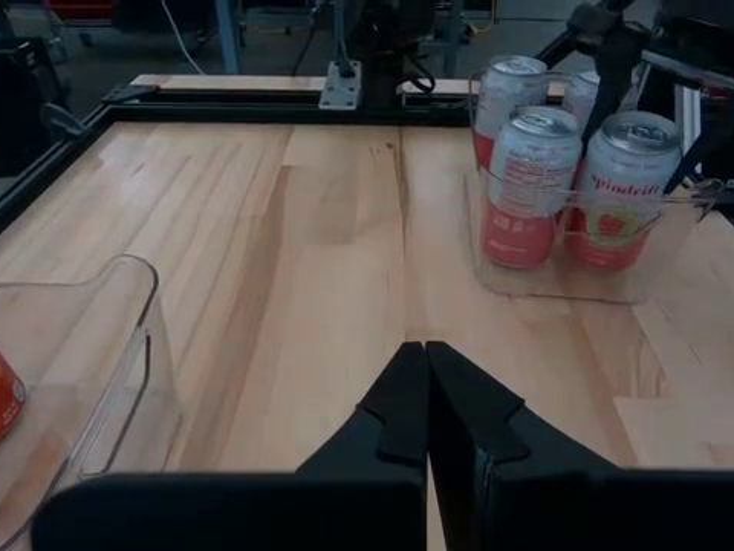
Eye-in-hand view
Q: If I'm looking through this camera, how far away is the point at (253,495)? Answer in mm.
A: 34 millimeters.
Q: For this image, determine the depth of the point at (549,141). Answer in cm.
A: 35.0 centimeters.
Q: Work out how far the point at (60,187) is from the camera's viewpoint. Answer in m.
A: 0.545 meters.
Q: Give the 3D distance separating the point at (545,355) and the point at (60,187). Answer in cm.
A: 52.7 centimeters.
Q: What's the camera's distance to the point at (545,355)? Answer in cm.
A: 36.5 centimeters.
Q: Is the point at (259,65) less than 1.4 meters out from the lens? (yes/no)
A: No.
